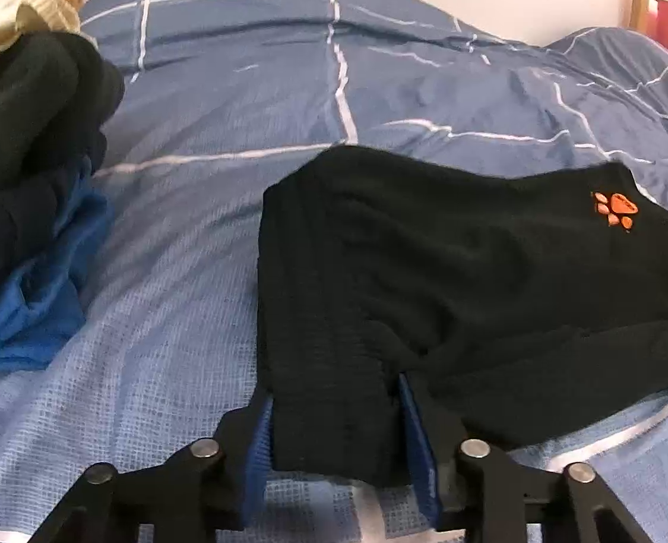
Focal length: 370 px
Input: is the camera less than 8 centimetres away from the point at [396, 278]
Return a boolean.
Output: false
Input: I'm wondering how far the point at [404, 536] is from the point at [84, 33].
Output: approx. 80.2 centimetres
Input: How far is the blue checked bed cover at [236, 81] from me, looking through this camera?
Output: approx. 36.6 centimetres
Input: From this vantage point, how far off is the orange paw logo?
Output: approx. 21.3 centimetres
